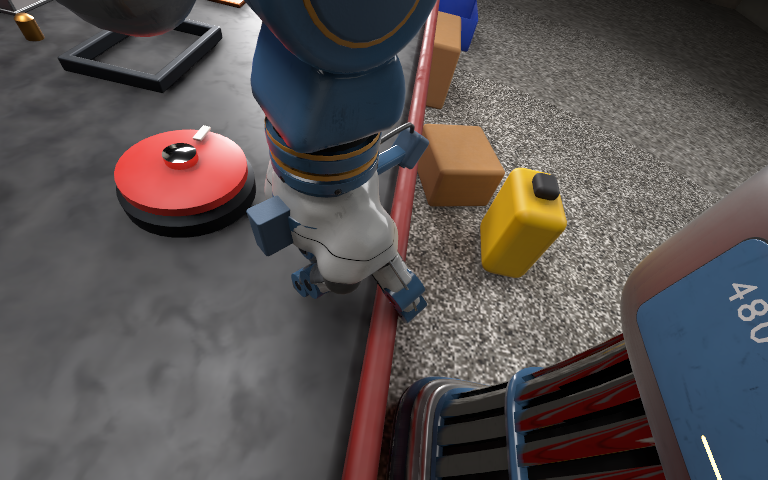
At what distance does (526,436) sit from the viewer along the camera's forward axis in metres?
0.56

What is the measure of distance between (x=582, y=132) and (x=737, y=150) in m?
1.23

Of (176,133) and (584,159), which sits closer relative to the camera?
(176,133)

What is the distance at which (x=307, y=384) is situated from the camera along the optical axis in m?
0.26

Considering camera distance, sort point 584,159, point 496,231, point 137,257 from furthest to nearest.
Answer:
1. point 584,159
2. point 496,231
3. point 137,257

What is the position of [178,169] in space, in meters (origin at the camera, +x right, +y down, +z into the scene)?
(-0.184, -0.063, 0.309)

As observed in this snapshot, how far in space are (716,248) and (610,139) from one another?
2374 millimetres

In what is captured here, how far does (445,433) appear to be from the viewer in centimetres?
76.4

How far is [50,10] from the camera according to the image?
1.671ft

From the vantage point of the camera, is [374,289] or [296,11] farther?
[374,289]

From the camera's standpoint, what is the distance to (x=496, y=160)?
1507 millimetres

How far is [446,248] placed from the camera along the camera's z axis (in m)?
1.44

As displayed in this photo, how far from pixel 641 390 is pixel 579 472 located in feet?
0.64

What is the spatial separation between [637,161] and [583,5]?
3.06 meters

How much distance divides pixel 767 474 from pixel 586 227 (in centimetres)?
164.6

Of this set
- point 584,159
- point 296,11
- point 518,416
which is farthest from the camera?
point 584,159

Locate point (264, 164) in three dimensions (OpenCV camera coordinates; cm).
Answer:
(-13.4, -8.5, 38.8)

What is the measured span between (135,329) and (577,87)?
10.307 ft

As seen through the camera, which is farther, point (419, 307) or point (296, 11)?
point (419, 307)

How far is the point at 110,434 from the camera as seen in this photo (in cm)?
21.9

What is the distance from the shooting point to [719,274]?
0.27m

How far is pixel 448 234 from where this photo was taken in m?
1.49

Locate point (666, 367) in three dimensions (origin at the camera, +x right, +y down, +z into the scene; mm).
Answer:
(244, 110, 298)
